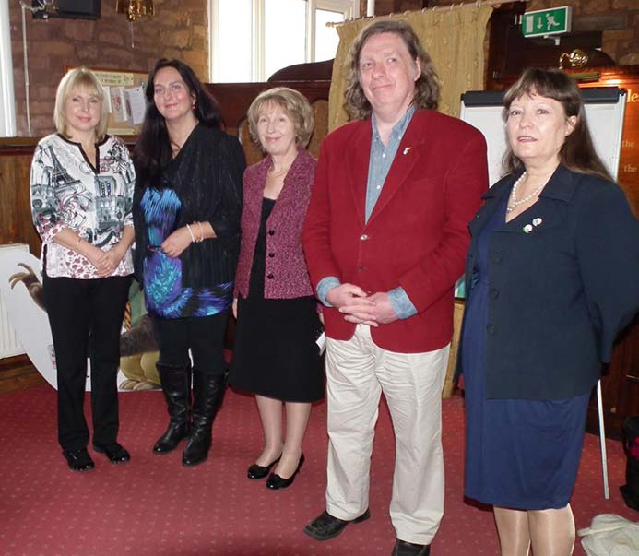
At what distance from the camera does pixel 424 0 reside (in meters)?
7.20

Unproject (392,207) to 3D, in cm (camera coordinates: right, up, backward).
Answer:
(20, 20, -190)

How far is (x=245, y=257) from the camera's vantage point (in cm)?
250

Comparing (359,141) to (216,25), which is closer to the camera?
(359,141)

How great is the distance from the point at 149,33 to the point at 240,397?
114 inches

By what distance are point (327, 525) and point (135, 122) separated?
2.95 m

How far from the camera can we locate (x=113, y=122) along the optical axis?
4328 mm

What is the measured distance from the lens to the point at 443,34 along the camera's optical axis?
11.6 feet

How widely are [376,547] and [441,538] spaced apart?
0.78 ft

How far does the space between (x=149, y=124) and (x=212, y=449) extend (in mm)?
1409

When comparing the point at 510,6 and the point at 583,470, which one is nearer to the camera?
the point at 583,470

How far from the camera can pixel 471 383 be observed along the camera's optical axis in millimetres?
1778

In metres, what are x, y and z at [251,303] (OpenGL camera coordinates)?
(-0.25, -0.10, -2.50)

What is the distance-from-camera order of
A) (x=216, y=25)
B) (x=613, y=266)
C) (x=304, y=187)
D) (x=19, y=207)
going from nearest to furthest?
(x=613, y=266)
(x=304, y=187)
(x=19, y=207)
(x=216, y=25)

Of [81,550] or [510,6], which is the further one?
[510,6]

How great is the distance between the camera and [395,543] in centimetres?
227

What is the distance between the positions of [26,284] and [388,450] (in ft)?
6.66

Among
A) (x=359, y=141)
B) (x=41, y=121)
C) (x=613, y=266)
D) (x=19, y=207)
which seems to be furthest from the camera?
(x=41, y=121)

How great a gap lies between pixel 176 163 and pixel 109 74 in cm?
220

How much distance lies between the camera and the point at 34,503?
8.21 feet

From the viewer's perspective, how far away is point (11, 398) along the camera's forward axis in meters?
3.56

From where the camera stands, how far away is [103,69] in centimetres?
439

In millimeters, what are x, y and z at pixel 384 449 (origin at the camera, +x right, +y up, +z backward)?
(293, -767, -3031)
